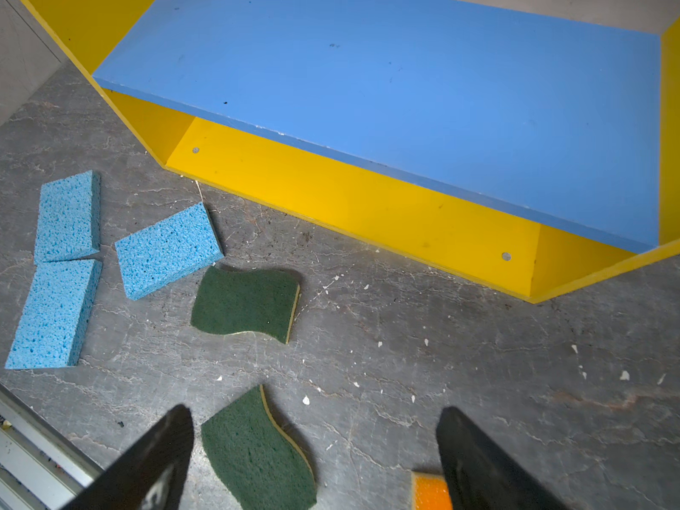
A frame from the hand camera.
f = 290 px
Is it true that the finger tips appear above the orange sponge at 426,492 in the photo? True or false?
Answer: True.
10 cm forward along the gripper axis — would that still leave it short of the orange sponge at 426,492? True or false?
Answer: False.
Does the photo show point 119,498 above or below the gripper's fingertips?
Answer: Below.
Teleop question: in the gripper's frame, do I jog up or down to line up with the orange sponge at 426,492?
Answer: Down.
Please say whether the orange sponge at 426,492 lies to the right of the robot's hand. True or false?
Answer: True.
